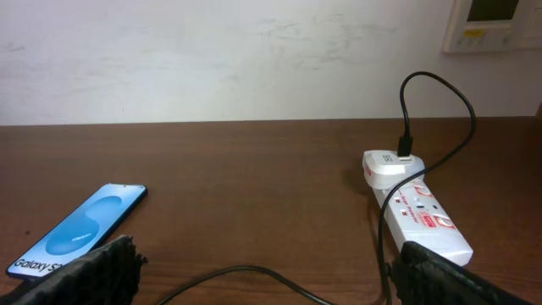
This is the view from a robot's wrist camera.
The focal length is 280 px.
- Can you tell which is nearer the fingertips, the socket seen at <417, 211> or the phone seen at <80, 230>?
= socket
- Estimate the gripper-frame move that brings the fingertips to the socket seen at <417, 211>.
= right 16.9 cm, then down 12.1 cm, then forward 18.6 cm
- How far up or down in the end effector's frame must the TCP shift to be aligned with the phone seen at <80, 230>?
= down 15.4 cm
